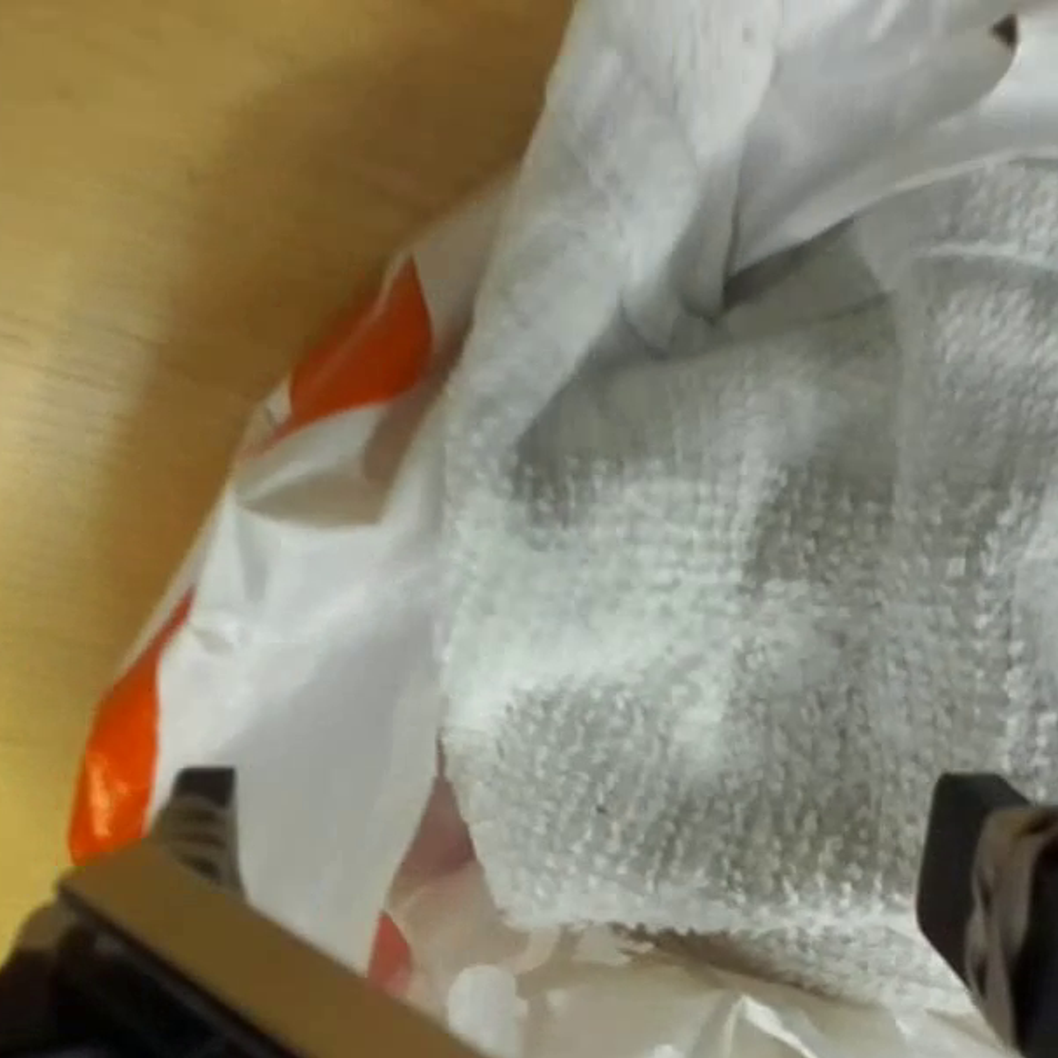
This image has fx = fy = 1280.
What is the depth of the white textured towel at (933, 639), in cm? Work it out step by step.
Real size ≈ 15.1 cm
Edge pixels: (855, 996), (1039, 164)
Size in the image = sqrt((1039 - 855)^2 + (996 - 164)^2) = 852 px
Distance from the camera = focal length * real size / size in the image = 1280 * 15.1 / 852 = 22.7 cm
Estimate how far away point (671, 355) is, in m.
0.22
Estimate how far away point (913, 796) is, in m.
0.21
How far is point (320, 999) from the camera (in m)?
0.10
